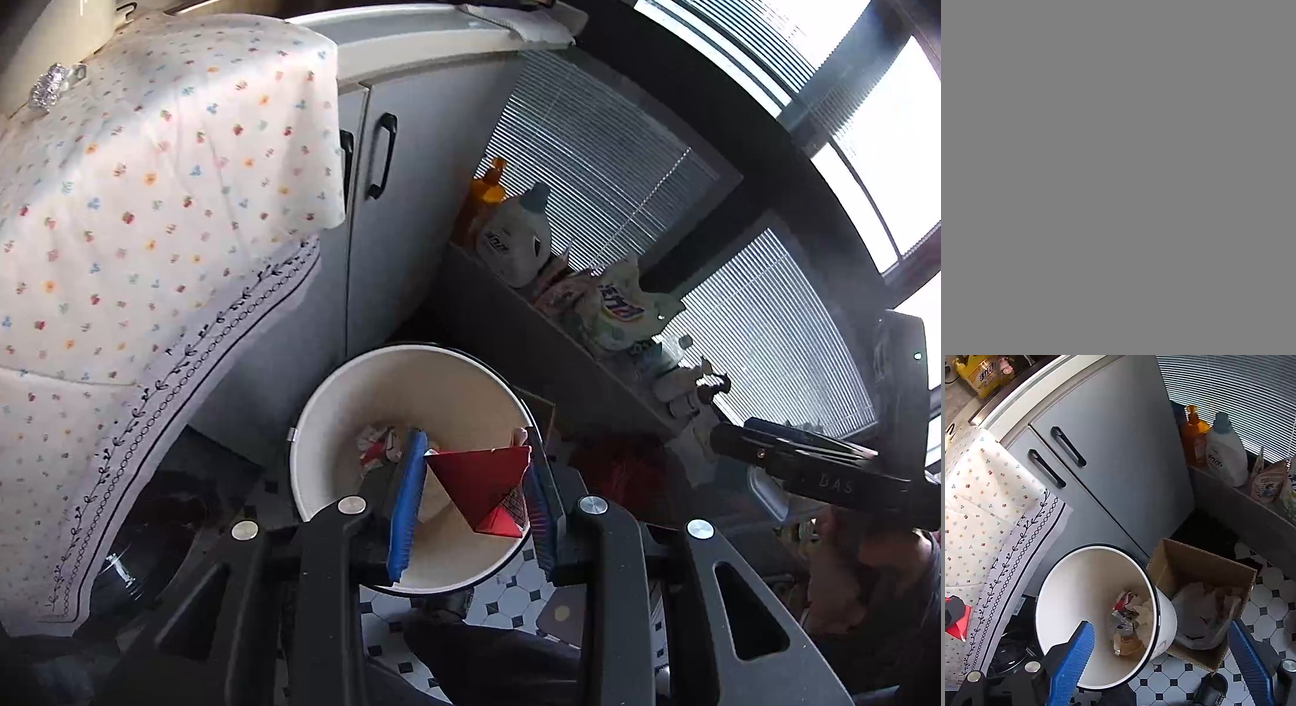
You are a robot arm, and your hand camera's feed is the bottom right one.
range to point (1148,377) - 45 cm.
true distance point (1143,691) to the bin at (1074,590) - 73 cm.
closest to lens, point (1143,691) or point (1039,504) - Point (1039,504).
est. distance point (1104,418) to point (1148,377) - 16 cm.
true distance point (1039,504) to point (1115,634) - 35 cm.
